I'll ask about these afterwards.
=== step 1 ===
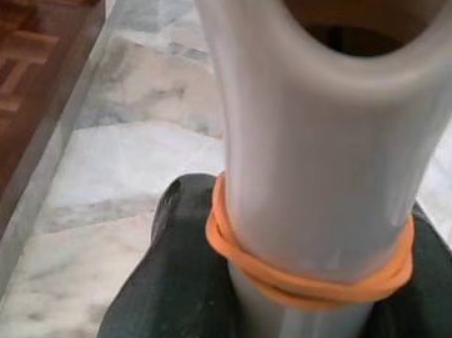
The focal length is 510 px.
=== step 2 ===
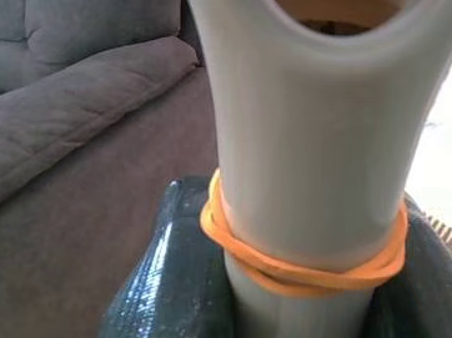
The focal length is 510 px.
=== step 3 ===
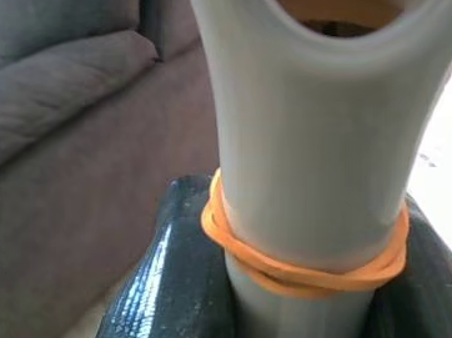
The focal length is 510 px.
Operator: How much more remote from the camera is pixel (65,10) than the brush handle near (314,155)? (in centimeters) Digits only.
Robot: 78.9
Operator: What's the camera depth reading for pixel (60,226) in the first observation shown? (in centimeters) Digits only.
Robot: 98.9
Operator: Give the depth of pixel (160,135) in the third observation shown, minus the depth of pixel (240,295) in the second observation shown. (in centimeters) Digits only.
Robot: 90.0
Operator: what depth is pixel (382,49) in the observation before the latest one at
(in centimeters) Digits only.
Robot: 6.6
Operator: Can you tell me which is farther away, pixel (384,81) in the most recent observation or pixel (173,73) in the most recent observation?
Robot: pixel (173,73) in the most recent observation
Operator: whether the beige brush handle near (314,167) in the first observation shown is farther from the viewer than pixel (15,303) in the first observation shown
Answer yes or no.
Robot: no
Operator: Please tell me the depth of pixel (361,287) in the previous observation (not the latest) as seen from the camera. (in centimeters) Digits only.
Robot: 6.1
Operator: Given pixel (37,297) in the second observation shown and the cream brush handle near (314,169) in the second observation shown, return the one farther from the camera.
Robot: pixel (37,297) in the second observation shown
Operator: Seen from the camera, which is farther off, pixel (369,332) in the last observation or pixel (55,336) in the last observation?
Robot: pixel (55,336) in the last observation
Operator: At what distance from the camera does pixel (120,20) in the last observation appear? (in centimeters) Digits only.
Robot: 89.4
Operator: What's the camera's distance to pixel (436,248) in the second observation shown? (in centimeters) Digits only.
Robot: 7.1
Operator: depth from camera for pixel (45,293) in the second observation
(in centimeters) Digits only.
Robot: 79.4
